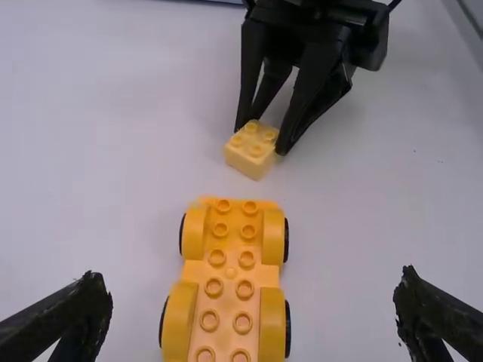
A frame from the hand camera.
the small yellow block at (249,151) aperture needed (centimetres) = 3.5
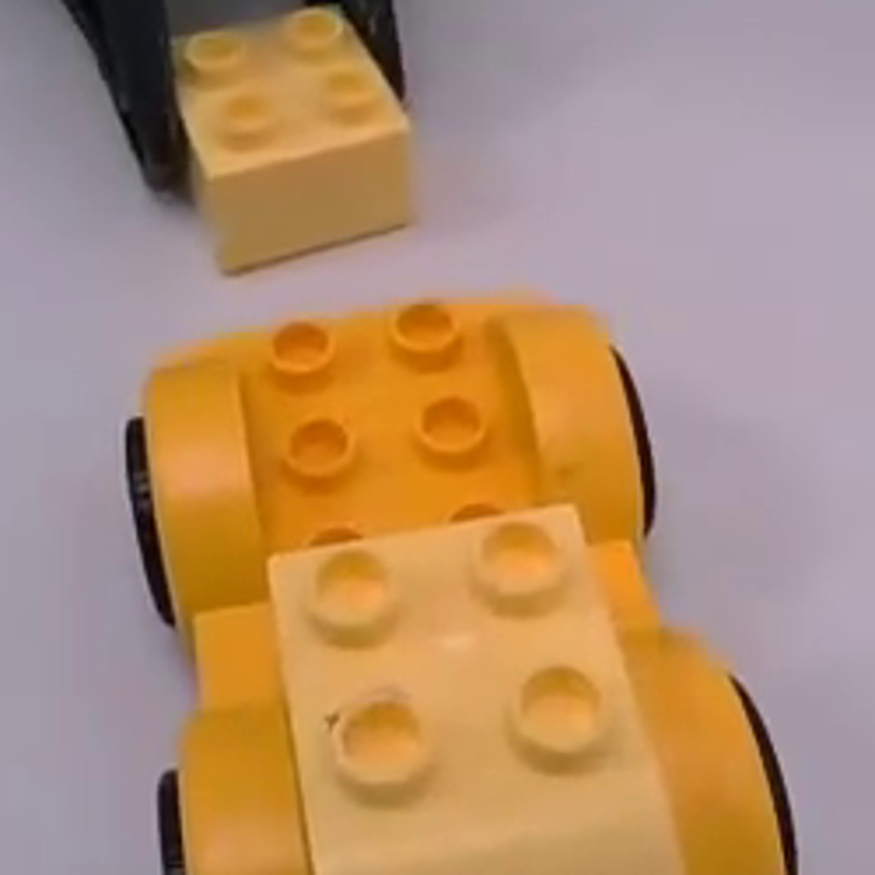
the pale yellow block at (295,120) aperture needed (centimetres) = 3.3
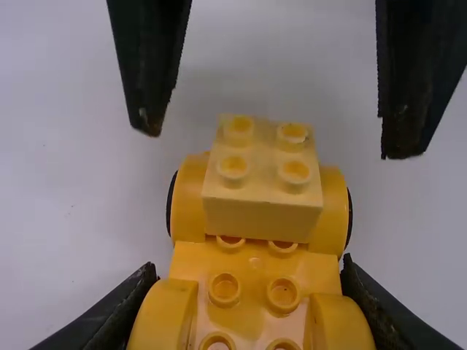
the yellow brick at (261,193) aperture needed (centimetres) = 3.0
